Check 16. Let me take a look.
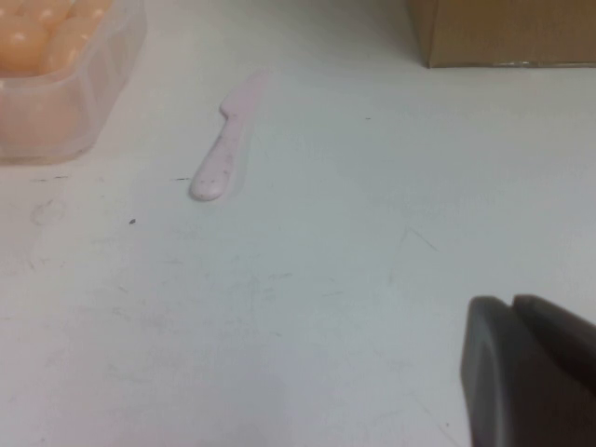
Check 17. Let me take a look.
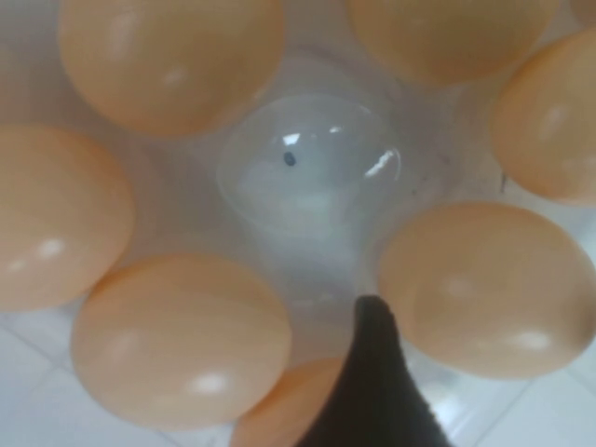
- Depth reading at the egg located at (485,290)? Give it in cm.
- 12.4 cm.
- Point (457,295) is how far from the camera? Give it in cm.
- 12.6 cm.
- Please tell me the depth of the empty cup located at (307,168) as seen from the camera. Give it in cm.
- 15.7 cm.
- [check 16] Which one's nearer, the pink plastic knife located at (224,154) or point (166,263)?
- Point (166,263).
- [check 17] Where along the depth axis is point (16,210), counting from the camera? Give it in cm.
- 11.7 cm.
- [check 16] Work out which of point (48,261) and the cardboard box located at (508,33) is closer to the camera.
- Point (48,261).
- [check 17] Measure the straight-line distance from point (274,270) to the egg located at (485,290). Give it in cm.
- 6.2 cm.
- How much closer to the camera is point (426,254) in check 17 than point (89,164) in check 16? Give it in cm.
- 22.8 cm.
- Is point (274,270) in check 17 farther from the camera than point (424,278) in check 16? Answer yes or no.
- No.
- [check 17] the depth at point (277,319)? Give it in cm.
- 13.8 cm.
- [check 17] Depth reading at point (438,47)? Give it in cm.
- 11.9 cm.
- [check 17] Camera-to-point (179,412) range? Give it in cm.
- 12.8 cm.
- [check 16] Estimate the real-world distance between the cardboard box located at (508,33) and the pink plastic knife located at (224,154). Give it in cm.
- 22.9 cm.
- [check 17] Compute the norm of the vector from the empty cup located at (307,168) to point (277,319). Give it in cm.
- 4.5 cm.
